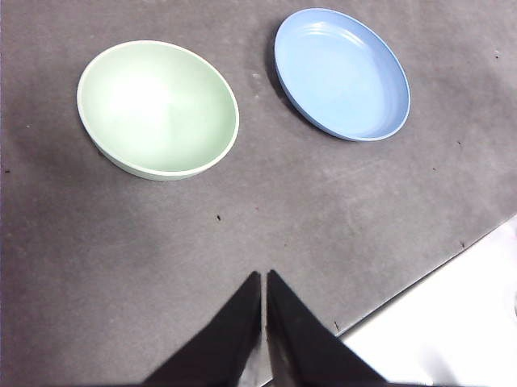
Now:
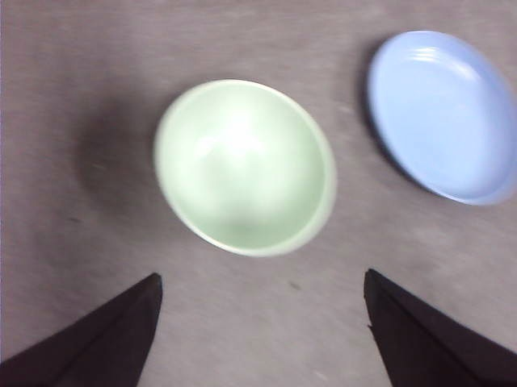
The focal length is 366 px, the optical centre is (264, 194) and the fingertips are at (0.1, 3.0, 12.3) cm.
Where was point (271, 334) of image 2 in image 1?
[200, 257]
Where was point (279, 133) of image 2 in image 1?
[192, 87]
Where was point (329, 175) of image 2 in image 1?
[238, 116]
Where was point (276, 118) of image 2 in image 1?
[188, 73]
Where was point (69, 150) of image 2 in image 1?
[0, 114]
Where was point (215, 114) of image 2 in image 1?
[131, 71]
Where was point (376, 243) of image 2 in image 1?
[291, 180]
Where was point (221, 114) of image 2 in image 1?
[137, 72]
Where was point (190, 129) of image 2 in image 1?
[108, 83]
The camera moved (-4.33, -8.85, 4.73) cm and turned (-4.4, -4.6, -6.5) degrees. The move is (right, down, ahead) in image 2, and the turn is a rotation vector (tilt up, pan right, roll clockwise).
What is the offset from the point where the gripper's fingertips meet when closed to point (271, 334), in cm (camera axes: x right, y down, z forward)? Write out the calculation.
In image 1: (200, 257)
Lens distortion: small
Without the rotation = (200, 257) rotated by (4.4, 4.6, 6.5) degrees = (225, 222)
Disparity in y = 222 − 334 = -112 px
Pixels from centre = 222 − 194 = 28 px
Depth = (focal length × move down − pixels from centre × move ahead) ÷ disparity = (366 × (-8.85) − 28 × 4.73) ÷ (-112) = (-3239.1 − 132.44) ÷ (-112) = -3371.54 ÷ (-112) = 30.1 cm
Right of the camera = (x − centre x) × depth ÷ focal length = (271 − 264) × 30.1 ÷ 366 = 0.6 cm
Down from the camera = (y − centre y) × depth ÷ focal length = (334 − 194) × 30.1 ÷ 366 = 11.5 cm
From the fingertips = (right, down, depth) − fingertips = (0.6, 11.5, 30.1) − (0.1, 3.0, 12.3) = (0.5, 8.5, 17.8) cm
Between the fingers? no
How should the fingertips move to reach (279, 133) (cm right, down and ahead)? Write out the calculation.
In image 1: (192, 87)
Lens distortion: small
Without the rotation = (192, 87) rotated by (4.4, 4.6, 6.5) degrees = (235, 51)
Disparity in y = 51 − 133 = -82 px
Pixels from centre = 51 − 194 = -143 px
Depth = (focal length × move down − pixels from centre × move ahead) ÷ disparity = (366 × (-8.85) − (-143) × 4.73) ÷ (-82) = (-3239.1 − (-676.39)) ÷ (-82) = -2562.71 ÷ (-82) = 31.3 cm
Right of the camera = (x − centre x) × depth ÷ focal length = (279 − 264) × 31.3 ÷ 366 = 1.3 cm
Down from the camera = (y − centre y) × depth ÷ focal length = (133 − 194) × 31.3 ÷ 366 = -5.2 cm
From the fingertips = (right, down, depth) − fingertips = (1.3, -5.2, 31.3) − (0.1, 3.0, 12.3) = (1.2, -8.2, 19.0) cm
Between the fingers? no
